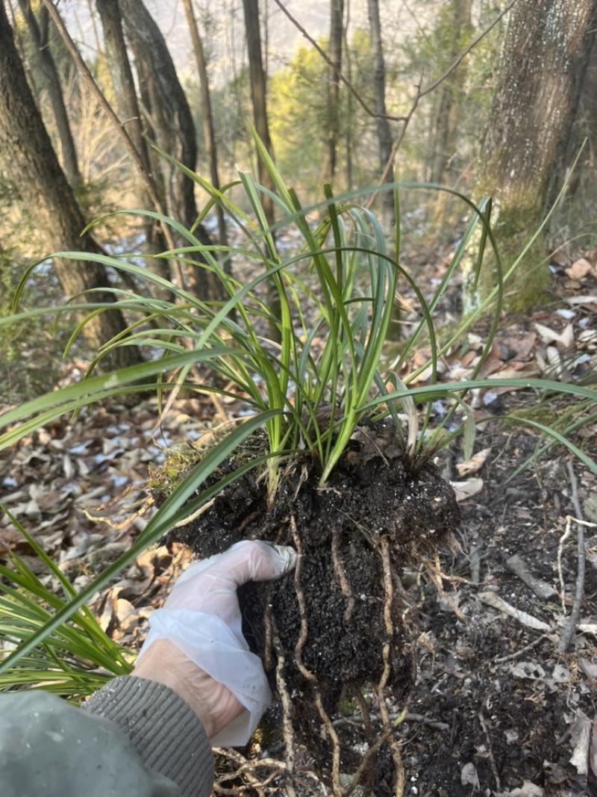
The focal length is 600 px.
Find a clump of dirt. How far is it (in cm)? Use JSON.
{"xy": [334, 575], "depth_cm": 47.0}
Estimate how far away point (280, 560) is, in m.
0.49
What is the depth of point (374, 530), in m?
0.47
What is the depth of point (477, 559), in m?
0.67
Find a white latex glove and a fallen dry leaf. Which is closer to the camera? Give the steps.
White latex glove: pixel (218, 631), depth ≈ 47.6 cm
Fallen dry leaf: pixel (513, 611), depth ≈ 61.3 cm
Comparison: 47.6 < 61.3
Closer to the camera: white latex glove
